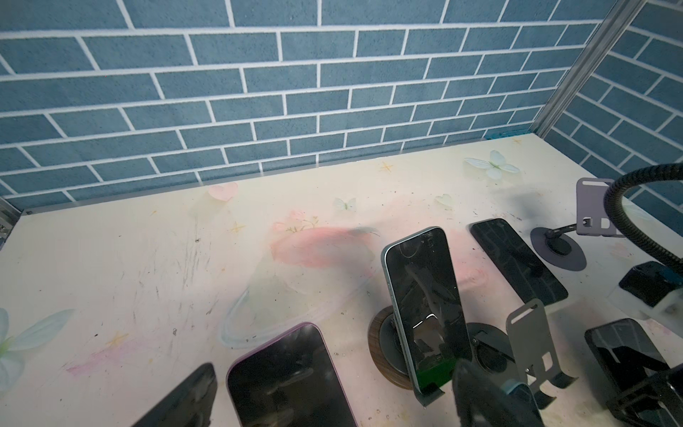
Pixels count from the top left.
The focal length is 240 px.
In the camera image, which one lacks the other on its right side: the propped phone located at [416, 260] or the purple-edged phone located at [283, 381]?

the propped phone

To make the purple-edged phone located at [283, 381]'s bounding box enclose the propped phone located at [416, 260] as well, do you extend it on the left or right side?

right

